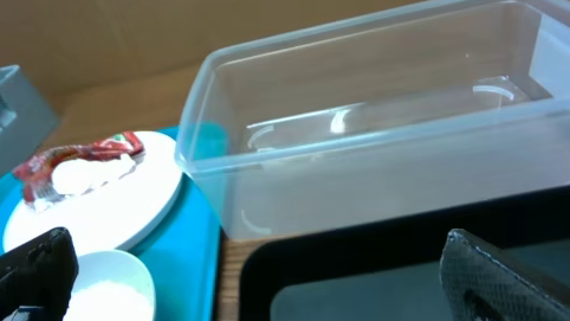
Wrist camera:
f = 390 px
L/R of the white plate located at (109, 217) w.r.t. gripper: Left
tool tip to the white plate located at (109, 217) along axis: 8.9 inches
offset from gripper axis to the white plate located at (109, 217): Left 5.8 inches / down 7.2 inches
